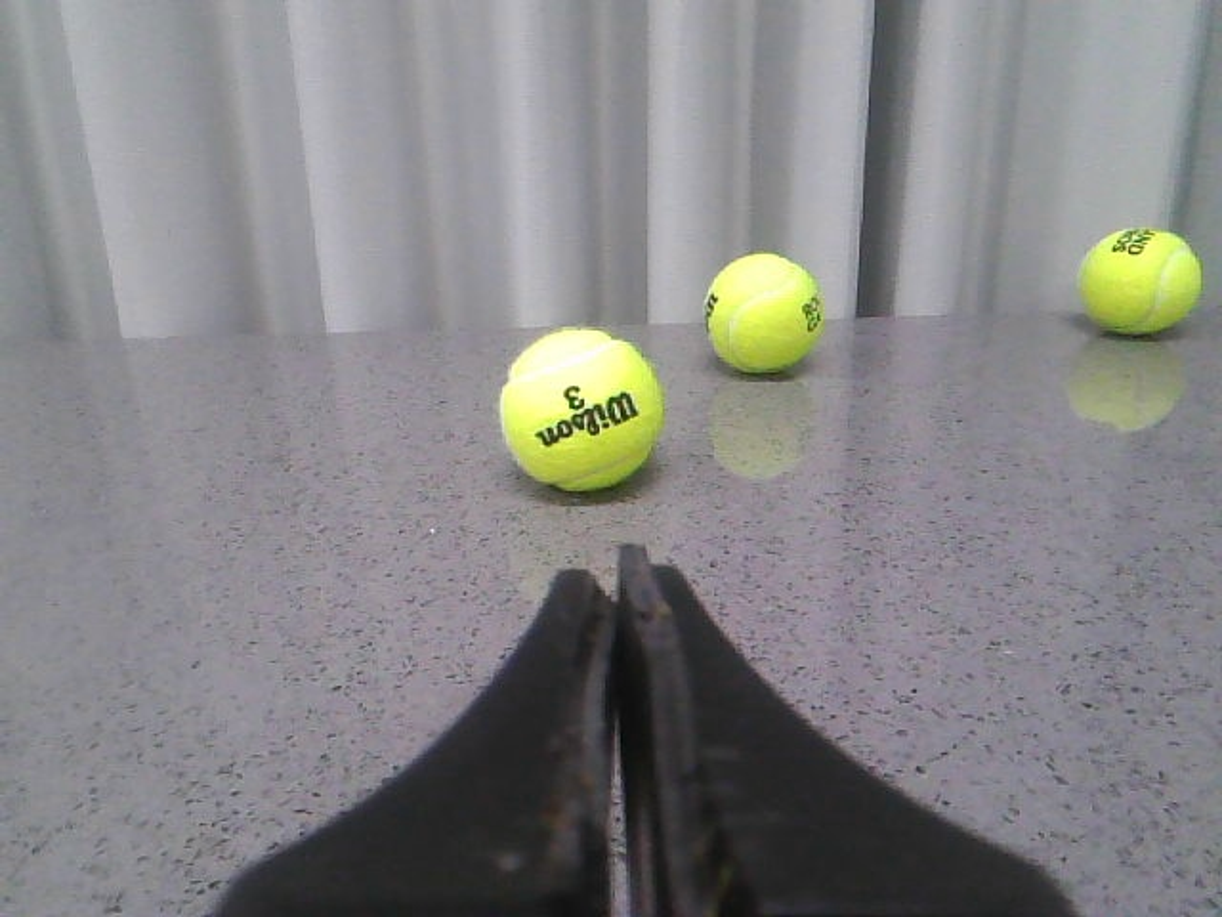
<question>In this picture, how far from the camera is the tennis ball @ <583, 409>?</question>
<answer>365 mm.</answer>
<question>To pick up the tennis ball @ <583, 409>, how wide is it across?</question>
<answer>67 mm.</answer>
